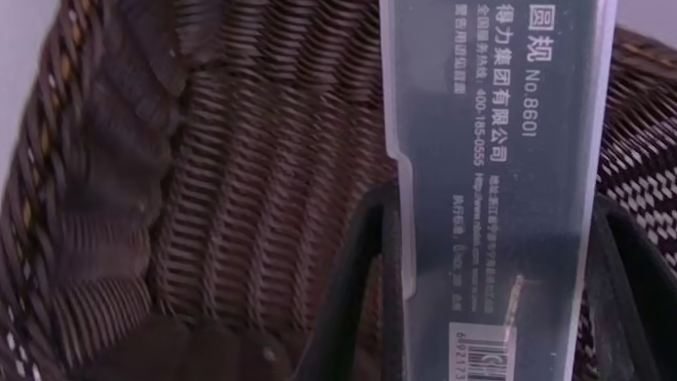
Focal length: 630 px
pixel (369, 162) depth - 333 mm.
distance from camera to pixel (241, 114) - 321 mm.
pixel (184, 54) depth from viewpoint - 301 mm.
